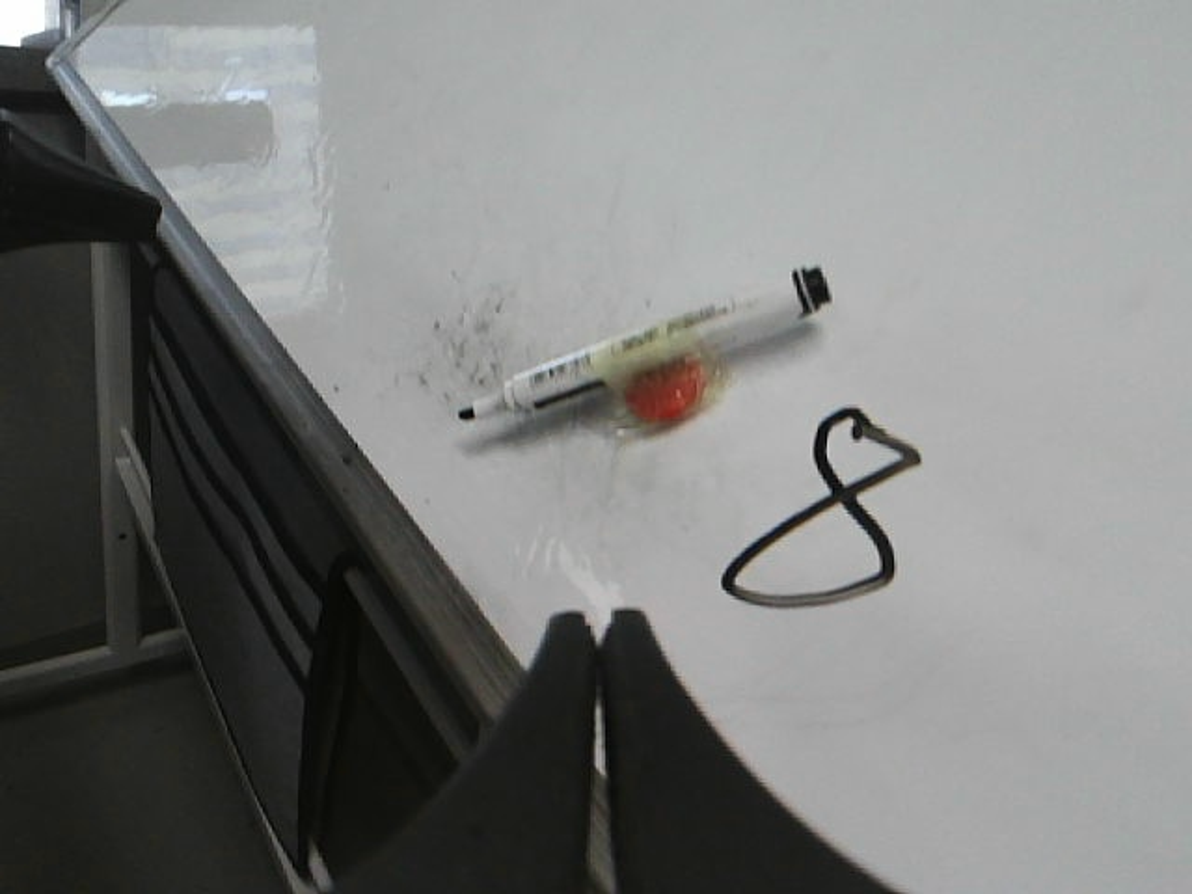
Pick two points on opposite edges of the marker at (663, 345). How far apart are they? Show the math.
True size ≈ 13.7 cm
Opposite edges: (463, 418), (826, 286)
Apparent size = √((826 - 463)² + (418 - 286)²) = 386 px
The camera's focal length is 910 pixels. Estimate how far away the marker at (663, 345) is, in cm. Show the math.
Distance from the camera = focal length · true size / apparent size = 910 · 13.7 / 386 = 32.3 cm
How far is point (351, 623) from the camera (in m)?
0.49
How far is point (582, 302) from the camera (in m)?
0.36
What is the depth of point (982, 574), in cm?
24.1
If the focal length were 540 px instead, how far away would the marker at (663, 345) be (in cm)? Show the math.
Distance from the camera = focal length · true size / apparent size = 540 · 13.7 / 386 = 19.2 cm
